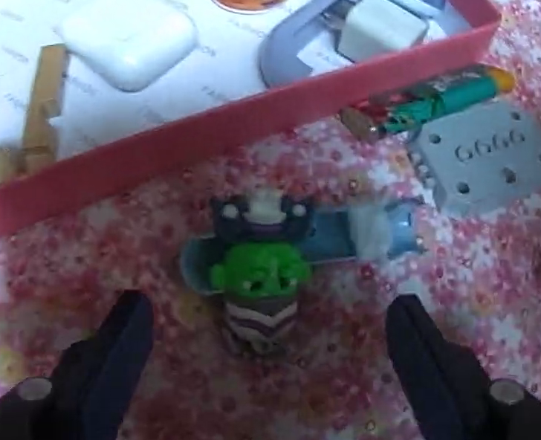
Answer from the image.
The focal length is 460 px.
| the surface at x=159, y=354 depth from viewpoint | 5.3 inches. |
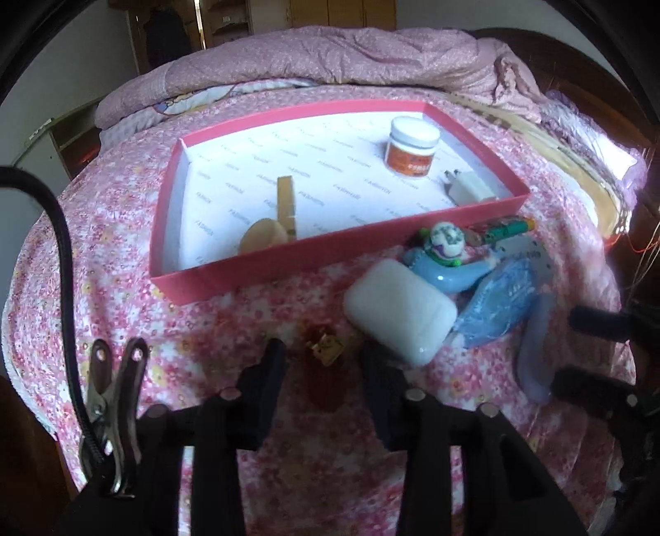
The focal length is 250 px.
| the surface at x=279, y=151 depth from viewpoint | 8.5 inches. |
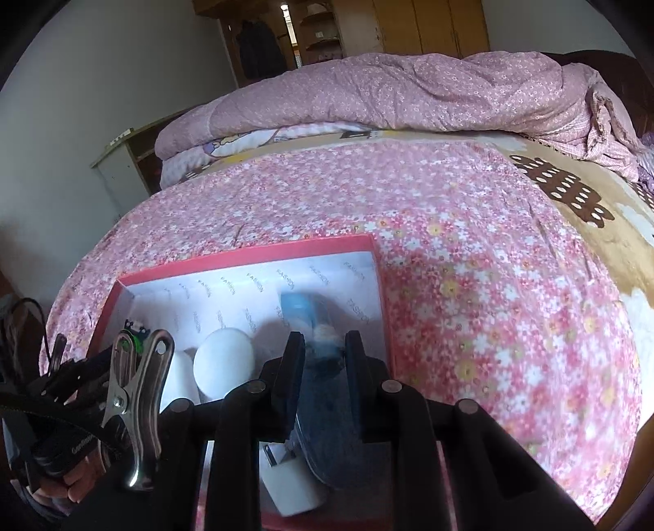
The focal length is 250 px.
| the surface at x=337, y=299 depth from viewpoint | 7.0 inches. |
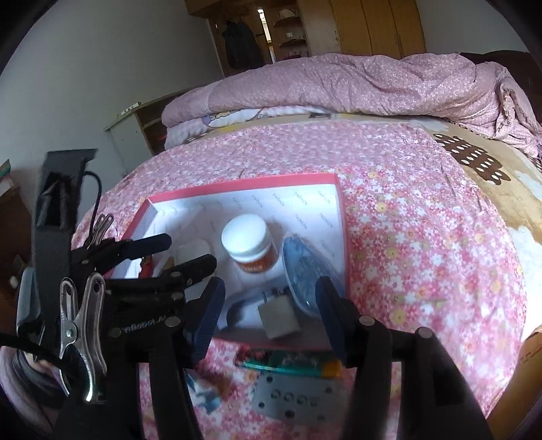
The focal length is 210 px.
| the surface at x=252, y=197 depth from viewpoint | 10.3 inches. |
